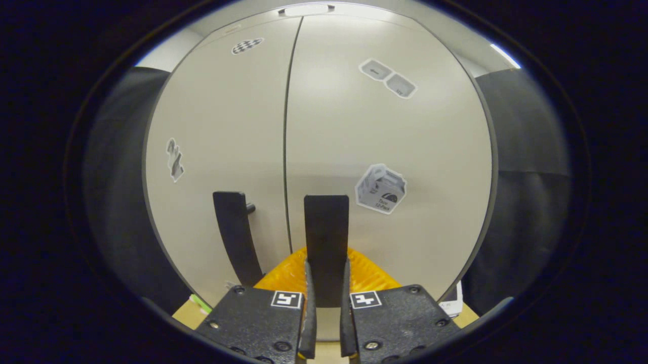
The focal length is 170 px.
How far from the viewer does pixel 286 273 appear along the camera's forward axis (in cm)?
9.0

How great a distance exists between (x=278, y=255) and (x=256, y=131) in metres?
0.151

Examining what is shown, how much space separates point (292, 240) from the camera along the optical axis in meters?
0.157

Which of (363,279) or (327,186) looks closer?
(363,279)

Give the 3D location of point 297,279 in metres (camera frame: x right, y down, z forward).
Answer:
(-0.017, 0.065, 0.084)

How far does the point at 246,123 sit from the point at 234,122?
0.017 metres

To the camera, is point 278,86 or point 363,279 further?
point 278,86

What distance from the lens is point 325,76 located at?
0.130 metres

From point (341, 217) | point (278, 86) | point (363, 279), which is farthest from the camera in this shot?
point (278, 86)

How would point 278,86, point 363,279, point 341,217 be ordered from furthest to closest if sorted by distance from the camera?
1. point 278,86
2. point 341,217
3. point 363,279

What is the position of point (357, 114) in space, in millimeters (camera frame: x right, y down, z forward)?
(30, -75, 135)

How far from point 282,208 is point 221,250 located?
0.114 meters

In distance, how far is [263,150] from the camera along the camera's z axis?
0.144m

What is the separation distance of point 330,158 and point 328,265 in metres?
0.101

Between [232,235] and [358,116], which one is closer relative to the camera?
[232,235]

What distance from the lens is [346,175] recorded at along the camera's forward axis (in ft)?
0.473

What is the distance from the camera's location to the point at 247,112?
0.453ft

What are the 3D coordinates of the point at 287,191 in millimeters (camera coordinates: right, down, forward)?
(-35, 6, 149)

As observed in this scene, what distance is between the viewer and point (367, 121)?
13.6cm

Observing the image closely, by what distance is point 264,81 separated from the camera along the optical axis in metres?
0.133

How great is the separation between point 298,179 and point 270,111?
0.271 ft

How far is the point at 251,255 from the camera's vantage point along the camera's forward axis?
11.3 cm

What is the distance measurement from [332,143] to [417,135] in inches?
3.44
